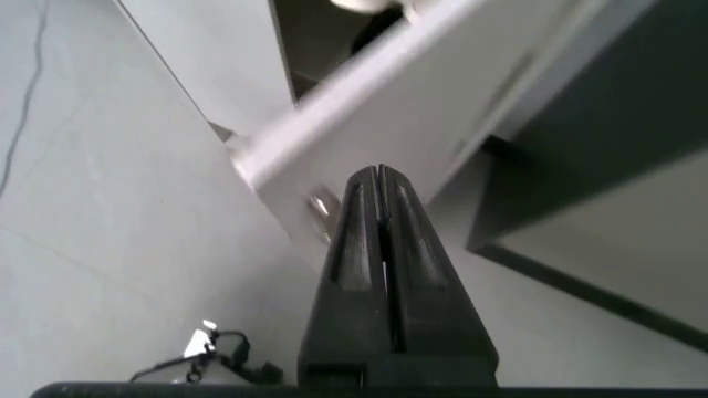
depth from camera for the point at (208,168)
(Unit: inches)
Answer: Maybe 39.7 inches.
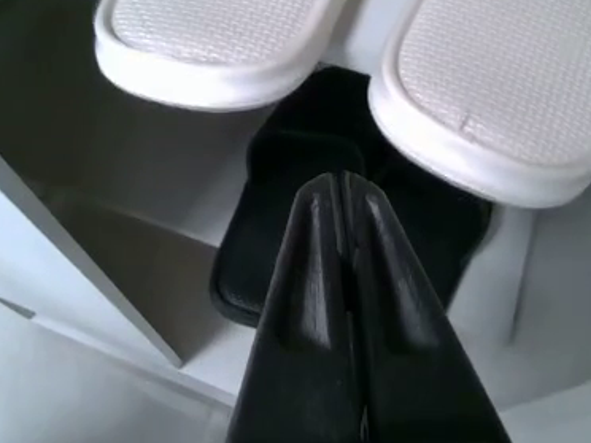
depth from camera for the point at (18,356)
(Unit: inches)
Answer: Maybe 29.4 inches.
